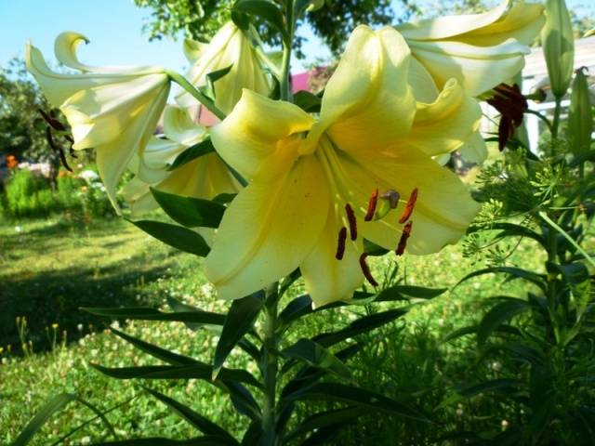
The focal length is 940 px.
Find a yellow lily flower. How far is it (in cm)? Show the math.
Location: (341, 177)
Edges: (207, 277), (458, 85)
Span in the image = sqrt((458 - 207)**2 + (277 - 85)**2) = 316 px
Physical span ~ 19.5 cm
Distance = focal length * physical span / span in the image = 940 * 19.5 / 316 = 58.0 cm
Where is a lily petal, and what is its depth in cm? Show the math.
Location: (268, 230)
Edges: (218, 292), (320, 167)
Span in the image = sqrt((320 - 218)**2 + (292 - 167)**2) = 161 px
Physical span ~ 9.9 cm
Distance = focal length * physical span / span in the image = 940 * 9.9 / 161 = 57.8 cm
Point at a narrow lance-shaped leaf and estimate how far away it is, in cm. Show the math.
Location: (178, 373)
Edges: (91, 365), (258, 382)
Span in the image = sqrt((258 - 91)**2 + (382 - 365)**2) = 168 px
Physical span ~ 11.9 cm
Distance = focal length * physical span / span in the image = 940 * 11.9 / 168 = 66.6 cm
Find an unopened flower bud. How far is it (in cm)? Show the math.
Location: (580, 115)
Edges: (578, 154), (580, 68)
Span in the image = sqrt((580 - 578)**2 + (154 - 68)**2) = 86 px
Physical span ~ 6.8 cm
Distance = focal length * physical span / span in the image = 940 * 6.8 / 86 = 74.3 cm
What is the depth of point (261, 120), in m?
0.530
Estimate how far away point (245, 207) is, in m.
0.563
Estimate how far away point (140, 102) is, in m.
0.627
